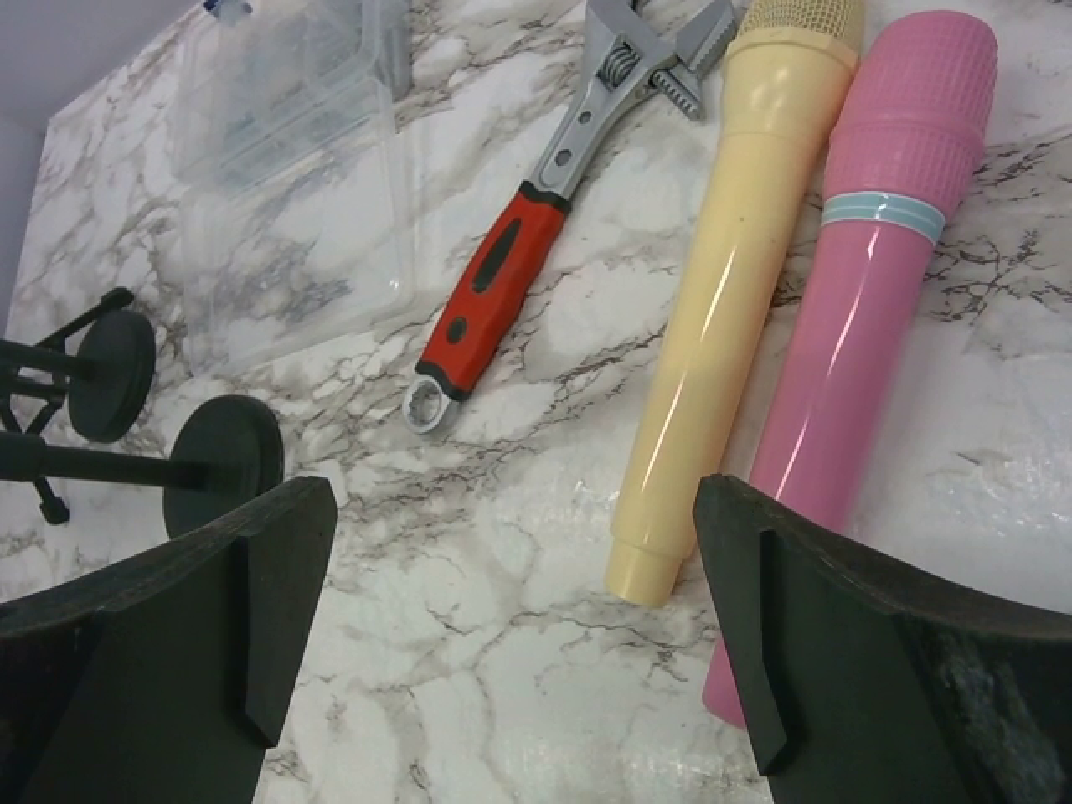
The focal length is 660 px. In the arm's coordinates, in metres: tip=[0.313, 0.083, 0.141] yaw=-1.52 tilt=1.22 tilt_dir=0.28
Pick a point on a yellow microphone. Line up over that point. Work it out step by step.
Yellow microphone: at (794, 51)
Going straight down, the gripper lands at: (679, 527)
Error right in the image ≈ 0.063 m
Error up in the image ≈ 0.154 m
Image right, in the arm's axes = (cos(yaw), sin(yaw)) = (cos(-1.52), sin(-1.52)) = (0.051, -0.999)
Image up, in the arm's axes = (-sin(yaw), cos(yaw)) = (0.999, 0.051)
Move = error right × image right + error up × image up = 0.063 × (0.051, -0.999) + 0.154 × (0.999, 0.051) = (0.157, -0.055) m
Goal = tip + move = (0.313, 0.083) + (0.157, -0.055) = (0.470, 0.028) m
Distance to move = √(0.157² + (-0.055)²) = 0.166 m
Lined up to begin with (within 0.02 m)? 0.166 ≥ 0.02, so no
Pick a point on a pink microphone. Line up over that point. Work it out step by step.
Pink microphone: at (907, 141)
Going straight down, the gripper lands at: (679, 527)
Error right in the image ≈ 0.090 m
Error up in the image ≈ 0.109 m
Image right, in the arm's axes = (cos(yaw), sin(yaw)) = (cos(-1.52), sin(-1.52)) = (0.051, -0.999)
Image up, in the arm's axes = (-sin(yaw), cos(yaw)) = (0.999, 0.051)
Move = error right × image right + error up × image up = 0.090 × (0.051, -0.999) + 0.109 × (0.999, 0.051) = (0.113, -0.084) m
Goal = tip + move = (0.313, 0.083) + (0.113, -0.084) = (0.426, -0.001) m
Distance to move = √(0.113² + (-0.084)²) = 0.141 m
Lined up to begin with (within 0.02 m)? 0.141 ≥ 0.02, so no
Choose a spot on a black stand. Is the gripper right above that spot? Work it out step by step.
Black stand: at (225, 461)
Going straight down, the gripper lands at: (679, 527)
Error right in the image ≈ -0.289 m
Error up in the image ≈ 0.060 m
Image right, in the arm's axes = (cos(yaw), sin(yaw)) = (cos(-1.52), sin(-1.52)) = (0.051, -0.999)
Image up, in the arm's axes = (-sin(yaw), cos(yaw)) = (0.999, 0.051)
Move = error right × image right + error up × image up = -0.289 × (0.051, -0.999) + 0.060 × (0.999, 0.051) = (0.045, 0.292) m
Goal = tip + move = (0.313, 0.083) + (0.045, 0.292) = (0.358, 0.375) m
Distance to move = √(0.045² + 0.292²) = 0.295 m
Lined up (within 0.02 m)? 0.295 ≥ 0.02, so no
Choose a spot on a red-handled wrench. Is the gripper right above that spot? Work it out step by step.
Red-handled wrench: at (627, 62)
Going straight down, the gripper lands at: (679, 527)
Error right in the image ≈ -0.010 m
Error up in the image ≈ 0.211 m
Image right, in the arm's axes = (cos(yaw), sin(yaw)) = (cos(-1.52), sin(-1.52)) = (0.051, -0.999)
Image up, in the arm's axes = (-sin(yaw), cos(yaw)) = (0.999, 0.051)
Move = error right × image right + error up × image up = -0.010 × (0.051, -0.999) + 0.211 × (0.999, 0.051) = (0.210, 0.021) m
Goal = tip + move = (0.313, 0.083) + (0.210, 0.021) = (0.523, 0.104) m
Distance to move = √(0.210² + 0.021²) = 0.211 m
Lined up (within 0.02 m)? 0.211 ≥ 0.02, so no
